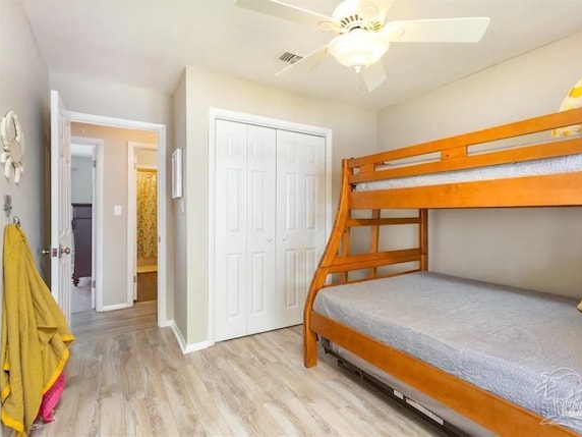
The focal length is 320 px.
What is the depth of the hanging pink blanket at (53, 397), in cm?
171.0
